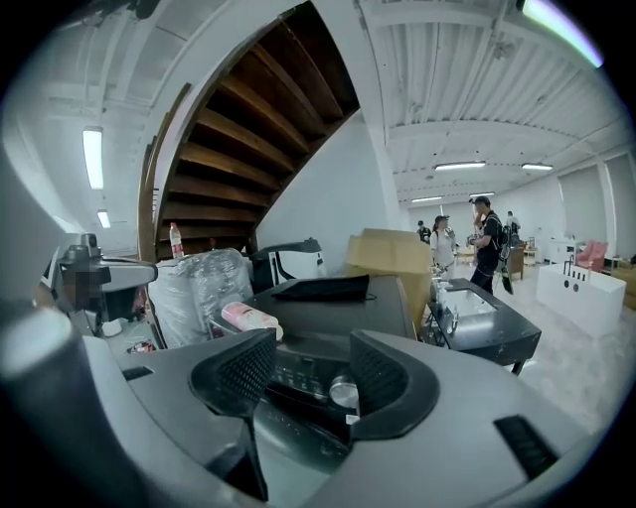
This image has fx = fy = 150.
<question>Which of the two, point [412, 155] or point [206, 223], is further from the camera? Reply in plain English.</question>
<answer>Of the pair point [412, 155] and point [206, 223], the one farther out is point [412, 155].</answer>
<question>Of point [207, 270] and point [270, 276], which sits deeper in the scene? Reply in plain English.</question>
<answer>Of point [207, 270] and point [270, 276], the one with the larger depth is point [270, 276].</answer>
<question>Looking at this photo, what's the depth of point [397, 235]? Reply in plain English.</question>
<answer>From where the picture was taken, point [397, 235] is about 131 cm away.</answer>
